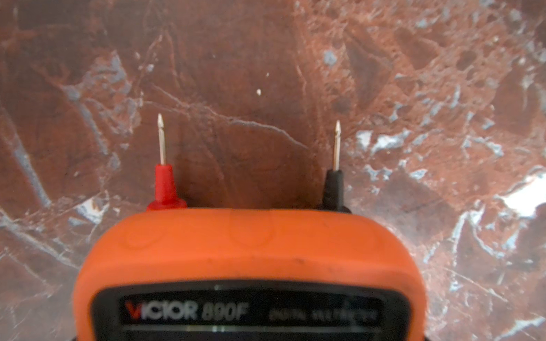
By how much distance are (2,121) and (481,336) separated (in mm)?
213

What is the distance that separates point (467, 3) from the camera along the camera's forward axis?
0.281 feet

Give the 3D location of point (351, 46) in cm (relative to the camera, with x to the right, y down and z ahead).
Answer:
(2.7, -4.1, 8.4)

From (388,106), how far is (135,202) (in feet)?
0.332

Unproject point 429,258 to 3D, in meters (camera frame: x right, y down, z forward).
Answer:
(0.064, 0.034, 0.104)

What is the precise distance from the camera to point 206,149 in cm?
8.6

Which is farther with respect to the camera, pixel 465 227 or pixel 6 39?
pixel 465 227

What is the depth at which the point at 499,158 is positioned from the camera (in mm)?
98

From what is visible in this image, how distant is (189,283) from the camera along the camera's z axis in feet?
0.151

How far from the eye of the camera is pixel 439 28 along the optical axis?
0.283ft

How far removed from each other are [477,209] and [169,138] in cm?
12.3

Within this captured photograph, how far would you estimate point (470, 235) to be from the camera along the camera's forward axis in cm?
10.4

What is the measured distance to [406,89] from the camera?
8.9 cm

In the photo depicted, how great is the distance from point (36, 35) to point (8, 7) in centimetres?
1.2

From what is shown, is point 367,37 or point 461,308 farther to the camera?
point 461,308

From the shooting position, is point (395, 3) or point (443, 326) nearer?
point (395, 3)

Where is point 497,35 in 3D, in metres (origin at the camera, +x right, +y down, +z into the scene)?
(0.077, -0.044, 0.089)

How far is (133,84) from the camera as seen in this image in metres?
0.078

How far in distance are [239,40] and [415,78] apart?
0.064m

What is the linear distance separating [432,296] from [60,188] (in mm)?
158

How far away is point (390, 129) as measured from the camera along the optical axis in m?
0.092
